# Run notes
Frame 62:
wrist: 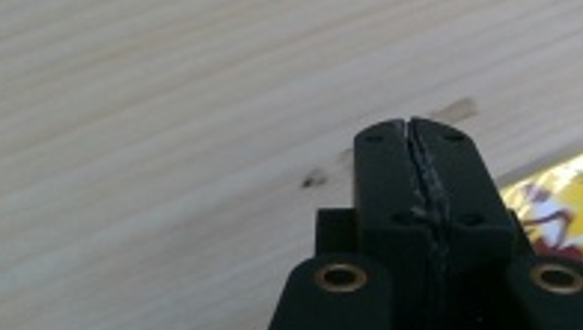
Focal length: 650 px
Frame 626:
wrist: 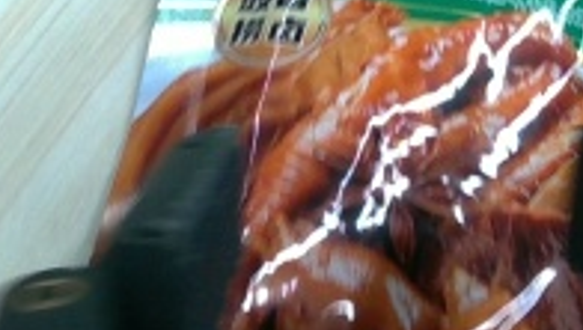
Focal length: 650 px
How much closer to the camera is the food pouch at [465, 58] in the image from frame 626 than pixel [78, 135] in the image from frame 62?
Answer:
1.2 inches
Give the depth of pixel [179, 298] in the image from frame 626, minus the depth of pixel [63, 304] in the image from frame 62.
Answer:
-3.0 inches
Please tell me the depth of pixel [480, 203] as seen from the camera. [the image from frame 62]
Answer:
3.3 inches
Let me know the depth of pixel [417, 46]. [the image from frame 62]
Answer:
6.9 inches
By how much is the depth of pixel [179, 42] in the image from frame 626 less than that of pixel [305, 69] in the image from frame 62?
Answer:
1.2 inches
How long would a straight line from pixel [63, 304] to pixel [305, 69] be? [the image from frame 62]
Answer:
3.2 inches
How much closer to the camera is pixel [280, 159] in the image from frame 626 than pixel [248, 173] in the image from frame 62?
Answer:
1.2 inches
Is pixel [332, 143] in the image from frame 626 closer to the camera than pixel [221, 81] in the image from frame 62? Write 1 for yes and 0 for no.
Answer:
1
